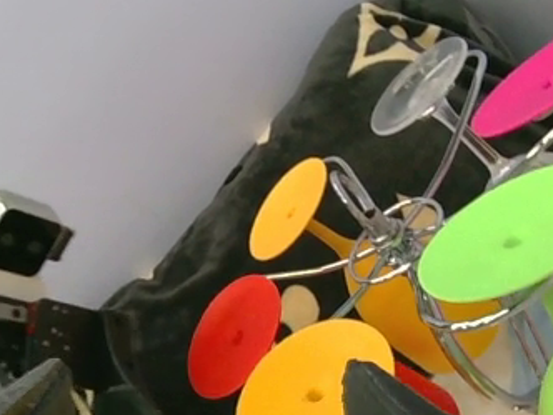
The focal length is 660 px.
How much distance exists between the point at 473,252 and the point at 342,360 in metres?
0.074

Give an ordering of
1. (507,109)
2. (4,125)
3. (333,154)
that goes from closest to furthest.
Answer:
1. (507,109)
2. (333,154)
3. (4,125)

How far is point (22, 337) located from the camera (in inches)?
14.15

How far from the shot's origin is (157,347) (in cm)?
70.5

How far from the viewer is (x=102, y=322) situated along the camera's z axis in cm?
38.9

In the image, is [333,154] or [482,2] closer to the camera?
[333,154]

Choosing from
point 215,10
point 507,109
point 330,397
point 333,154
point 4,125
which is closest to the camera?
point 330,397

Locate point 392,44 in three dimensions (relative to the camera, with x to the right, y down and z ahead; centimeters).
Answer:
(12.3, -17.3, 73.4)

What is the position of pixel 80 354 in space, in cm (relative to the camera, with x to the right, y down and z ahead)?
(-11.6, 8.6, 37.3)

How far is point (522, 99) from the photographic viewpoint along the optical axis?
30.7cm

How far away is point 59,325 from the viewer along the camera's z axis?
0.368 m

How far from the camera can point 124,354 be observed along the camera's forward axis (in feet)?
1.252

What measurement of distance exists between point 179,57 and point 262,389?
0.595 m

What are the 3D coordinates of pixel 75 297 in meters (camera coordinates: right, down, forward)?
(-0.261, 0.116, 0.824)

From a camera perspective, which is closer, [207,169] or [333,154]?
[333,154]

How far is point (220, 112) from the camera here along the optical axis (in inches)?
33.12

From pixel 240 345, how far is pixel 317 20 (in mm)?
596

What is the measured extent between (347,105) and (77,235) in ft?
1.206

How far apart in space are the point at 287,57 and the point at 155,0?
0.177 meters

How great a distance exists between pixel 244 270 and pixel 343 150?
163mm

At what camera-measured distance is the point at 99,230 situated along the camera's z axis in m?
0.818

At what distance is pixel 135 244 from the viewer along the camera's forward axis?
837mm

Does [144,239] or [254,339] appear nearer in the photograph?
[254,339]
